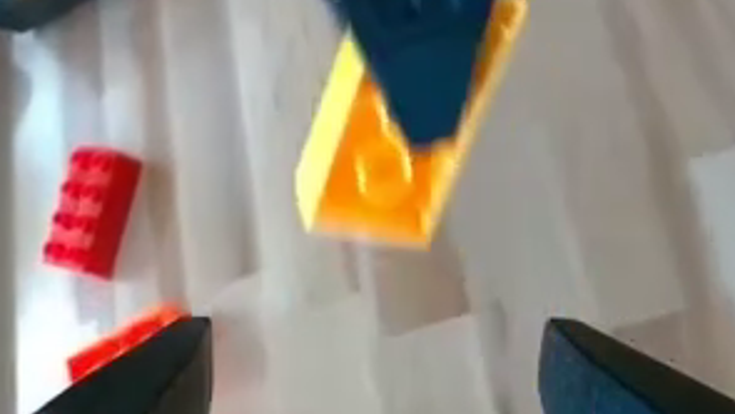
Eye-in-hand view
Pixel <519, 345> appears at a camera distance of 29.8 cm.
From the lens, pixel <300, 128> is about 37.1 cm away.
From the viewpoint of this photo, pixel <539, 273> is 30.2 cm away.
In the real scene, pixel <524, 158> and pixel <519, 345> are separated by 7.2 cm, point to point.
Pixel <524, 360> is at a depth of 29.6 cm.
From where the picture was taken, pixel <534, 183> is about 31.2 cm away.
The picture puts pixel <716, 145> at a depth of 28.6 cm.
